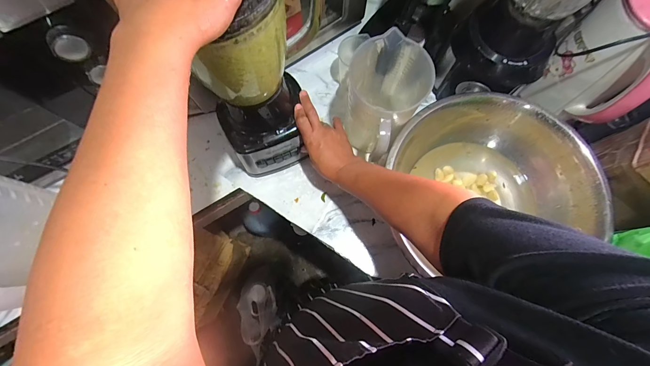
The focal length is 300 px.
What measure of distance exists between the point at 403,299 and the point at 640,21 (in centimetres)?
51.8

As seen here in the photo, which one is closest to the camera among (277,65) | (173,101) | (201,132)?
(173,101)

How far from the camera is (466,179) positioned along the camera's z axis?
1.937 feet

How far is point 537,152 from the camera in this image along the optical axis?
533 mm

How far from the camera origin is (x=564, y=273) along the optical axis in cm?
19.5

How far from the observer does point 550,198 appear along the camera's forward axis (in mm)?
526

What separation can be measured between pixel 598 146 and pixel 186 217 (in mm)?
683

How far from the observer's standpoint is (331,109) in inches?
25.93

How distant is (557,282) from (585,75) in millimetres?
479

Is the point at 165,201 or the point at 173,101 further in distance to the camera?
the point at 173,101

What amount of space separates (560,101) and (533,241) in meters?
0.47

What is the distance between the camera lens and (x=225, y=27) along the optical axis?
24.2 centimetres

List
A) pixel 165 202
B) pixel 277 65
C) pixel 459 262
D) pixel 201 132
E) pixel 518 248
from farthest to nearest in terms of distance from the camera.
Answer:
pixel 201 132, pixel 277 65, pixel 459 262, pixel 518 248, pixel 165 202

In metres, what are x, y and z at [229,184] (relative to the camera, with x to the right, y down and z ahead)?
(-0.197, 0.002, 0.614)

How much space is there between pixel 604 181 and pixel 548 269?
0.40 metres

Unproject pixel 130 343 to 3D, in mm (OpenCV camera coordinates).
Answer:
(-94, 77, 144)

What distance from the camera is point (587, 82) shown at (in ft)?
1.65

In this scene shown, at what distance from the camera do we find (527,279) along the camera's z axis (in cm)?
21.0

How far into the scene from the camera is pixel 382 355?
0.681 feet

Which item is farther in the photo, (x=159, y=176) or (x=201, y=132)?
(x=201, y=132)

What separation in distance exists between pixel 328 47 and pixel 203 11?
0.52 meters

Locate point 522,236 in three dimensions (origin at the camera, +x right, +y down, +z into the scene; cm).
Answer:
(15.7, 4.3, 23.7)

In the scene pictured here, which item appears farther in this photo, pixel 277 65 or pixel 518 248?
pixel 277 65
